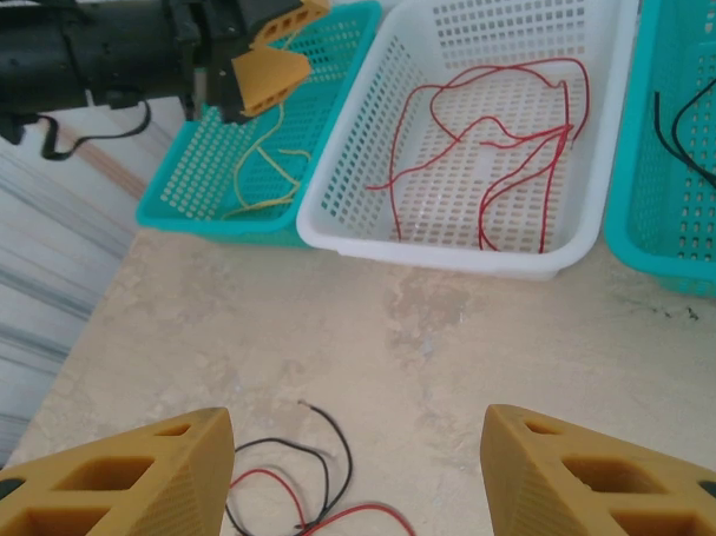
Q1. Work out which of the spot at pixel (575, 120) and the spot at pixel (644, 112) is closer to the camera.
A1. The spot at pixel (644, 112)

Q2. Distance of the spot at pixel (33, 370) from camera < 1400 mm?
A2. Yes

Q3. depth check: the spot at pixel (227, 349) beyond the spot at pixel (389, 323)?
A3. Yes

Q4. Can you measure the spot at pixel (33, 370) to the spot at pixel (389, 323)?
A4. About 586 mm

